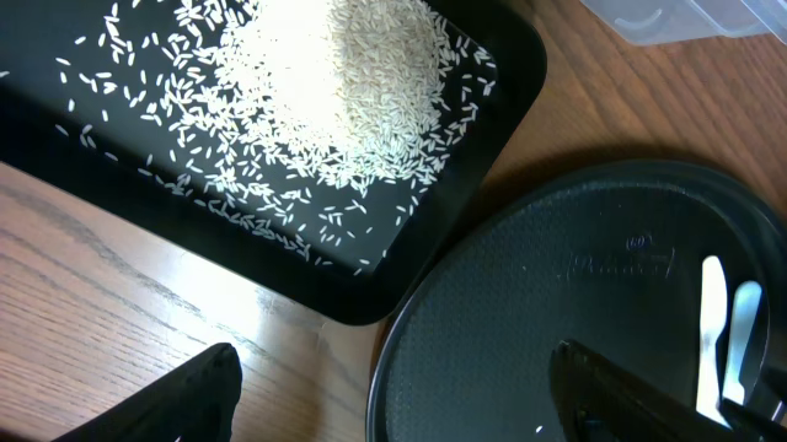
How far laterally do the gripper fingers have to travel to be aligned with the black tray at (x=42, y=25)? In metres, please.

left: 0.175 m

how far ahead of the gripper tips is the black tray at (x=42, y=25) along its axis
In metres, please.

0.149 m

